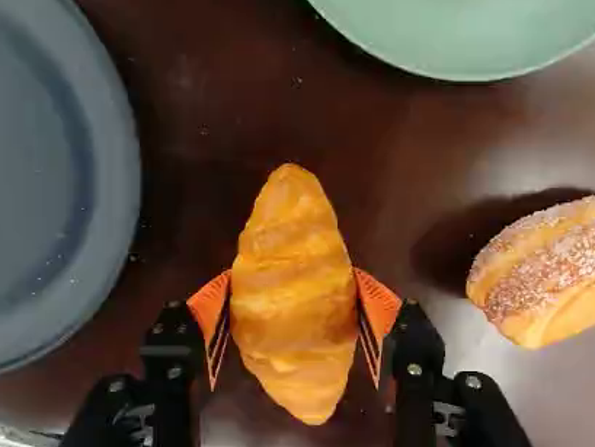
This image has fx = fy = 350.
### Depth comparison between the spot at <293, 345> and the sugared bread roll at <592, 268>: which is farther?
The sugared bread roll at <592, 268> is the more distant one.

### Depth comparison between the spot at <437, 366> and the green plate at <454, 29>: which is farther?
The green plate at <454, 29> is the more distant one.

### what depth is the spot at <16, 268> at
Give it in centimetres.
The camera is 20 cm from the spot at <16, 268>.

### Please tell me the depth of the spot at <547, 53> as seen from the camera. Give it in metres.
Depth: 0.20 m.

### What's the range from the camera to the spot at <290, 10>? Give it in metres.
It's about 0.20 m away.

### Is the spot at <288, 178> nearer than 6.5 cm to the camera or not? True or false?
false

